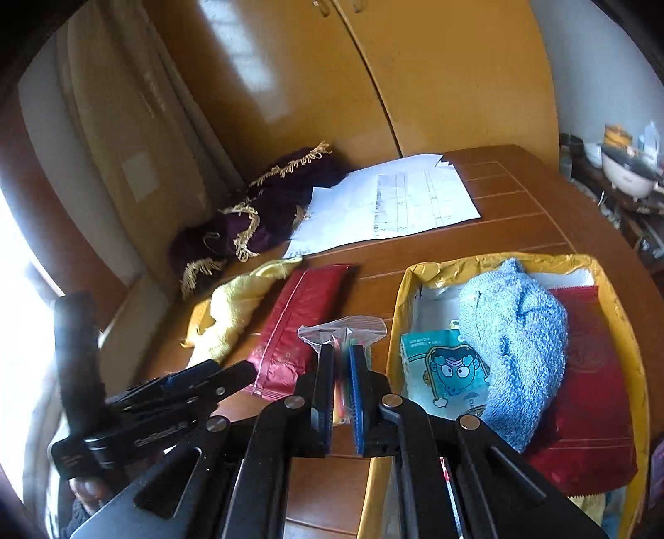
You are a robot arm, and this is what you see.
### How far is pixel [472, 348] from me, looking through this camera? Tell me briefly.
About 135 millimetres from the camera.

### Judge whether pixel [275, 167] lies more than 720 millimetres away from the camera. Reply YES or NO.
NO

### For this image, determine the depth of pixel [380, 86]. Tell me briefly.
400 millimetres from the camera.

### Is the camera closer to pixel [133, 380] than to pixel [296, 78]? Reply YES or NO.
YES

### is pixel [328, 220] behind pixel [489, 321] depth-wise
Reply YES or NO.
YES

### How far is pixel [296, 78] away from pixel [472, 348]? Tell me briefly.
About 581 millimetres, straight-line.

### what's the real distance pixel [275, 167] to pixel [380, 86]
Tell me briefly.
Best guess: 286 millimetres.

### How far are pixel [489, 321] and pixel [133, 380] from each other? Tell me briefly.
Approximately 527 millimetres.

